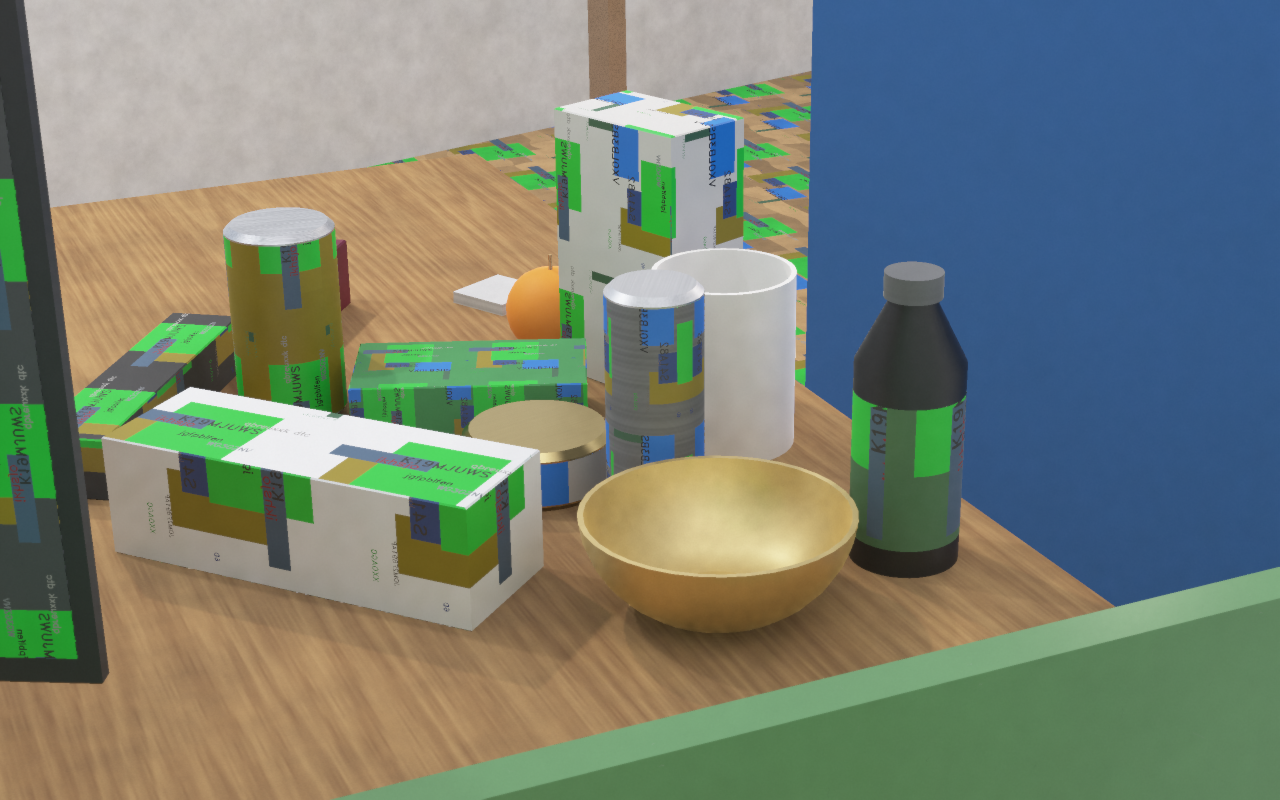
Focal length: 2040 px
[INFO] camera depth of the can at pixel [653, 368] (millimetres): 1057
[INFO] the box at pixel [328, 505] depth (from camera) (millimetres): 1008
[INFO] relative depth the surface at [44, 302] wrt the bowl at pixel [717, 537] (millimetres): -312
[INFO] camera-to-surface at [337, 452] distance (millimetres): 1035
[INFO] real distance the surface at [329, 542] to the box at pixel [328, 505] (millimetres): 21
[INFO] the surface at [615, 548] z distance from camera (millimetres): 1033
